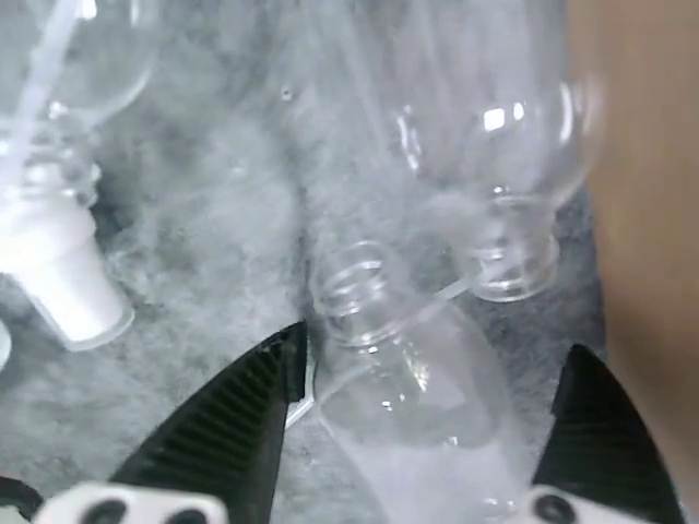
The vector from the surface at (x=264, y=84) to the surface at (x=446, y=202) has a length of 5.2 cm.
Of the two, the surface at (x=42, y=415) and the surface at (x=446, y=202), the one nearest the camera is the surface at (x=446, y=202).
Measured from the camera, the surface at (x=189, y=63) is 11.0 cm away.
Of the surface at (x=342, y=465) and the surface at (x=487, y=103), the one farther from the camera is the surface at (x=342, y=465).
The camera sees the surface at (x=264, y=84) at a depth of 11.2 cm.
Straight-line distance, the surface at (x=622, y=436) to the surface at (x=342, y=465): 9.7 cm.
